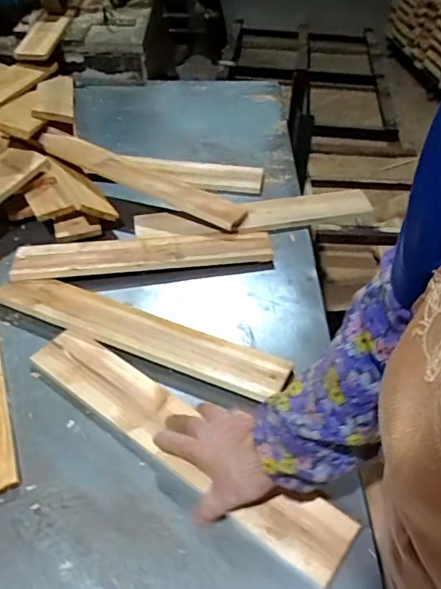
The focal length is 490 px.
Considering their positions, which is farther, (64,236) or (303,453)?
(64,236)

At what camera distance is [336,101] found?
88.99 inches

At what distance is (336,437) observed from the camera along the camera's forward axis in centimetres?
47.5

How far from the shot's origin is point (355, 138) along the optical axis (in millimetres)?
2274

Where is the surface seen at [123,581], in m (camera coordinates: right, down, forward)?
(-0.102, 0.307, 0.537)

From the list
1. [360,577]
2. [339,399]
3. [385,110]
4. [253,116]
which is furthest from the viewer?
[385,110]

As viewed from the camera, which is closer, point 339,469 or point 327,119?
point 339,469

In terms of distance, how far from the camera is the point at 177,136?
1141 millimetres

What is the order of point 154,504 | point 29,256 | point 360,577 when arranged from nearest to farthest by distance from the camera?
point 360,577
point 154,504
point 29,256

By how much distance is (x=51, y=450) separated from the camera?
0.64m

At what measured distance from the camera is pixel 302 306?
790 millimetres

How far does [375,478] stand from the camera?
2.047 ft

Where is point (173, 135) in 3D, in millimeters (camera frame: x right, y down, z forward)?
(-108, -373, 1150)

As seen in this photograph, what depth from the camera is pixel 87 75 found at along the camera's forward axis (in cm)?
130.7

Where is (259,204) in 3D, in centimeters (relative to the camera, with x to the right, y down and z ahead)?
(7.8, -17.7, 94.8)

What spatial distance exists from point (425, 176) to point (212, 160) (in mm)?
837

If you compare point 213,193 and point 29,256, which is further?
point 213,193

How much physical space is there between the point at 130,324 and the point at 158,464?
22.4 cm

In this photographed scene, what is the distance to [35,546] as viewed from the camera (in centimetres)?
56.2

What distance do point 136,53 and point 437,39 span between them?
1554 mm

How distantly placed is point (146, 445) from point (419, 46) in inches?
91.94

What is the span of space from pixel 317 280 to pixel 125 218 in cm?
37.5

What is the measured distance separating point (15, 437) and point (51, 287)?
246 millimetres
